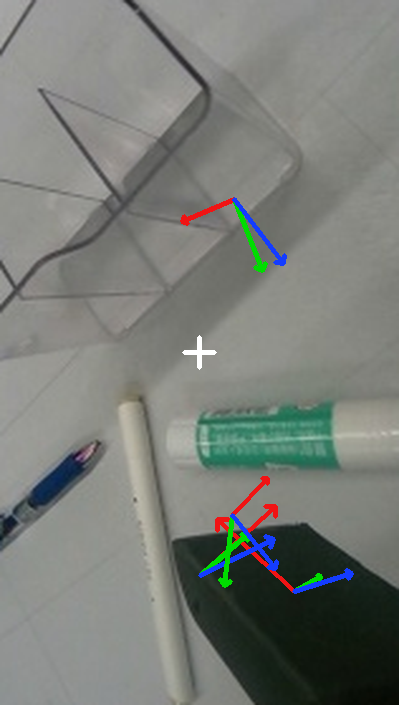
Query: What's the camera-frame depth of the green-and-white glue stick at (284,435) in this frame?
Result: Its depth is about 21.3 cm.
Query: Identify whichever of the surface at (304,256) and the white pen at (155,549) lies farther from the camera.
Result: It would be the white pen at (155,549).
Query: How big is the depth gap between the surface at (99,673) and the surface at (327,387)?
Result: The surface at (99,673) sits 7.3 cm further back.
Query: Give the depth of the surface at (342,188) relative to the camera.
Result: 21.7 cm, roughly.
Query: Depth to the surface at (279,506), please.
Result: Roughly 24.4 cm.
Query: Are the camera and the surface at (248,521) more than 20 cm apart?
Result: yes
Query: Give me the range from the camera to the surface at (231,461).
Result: Around 22.7 cm.
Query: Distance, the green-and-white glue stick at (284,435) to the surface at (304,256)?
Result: Somewhere around 7.3 cm.
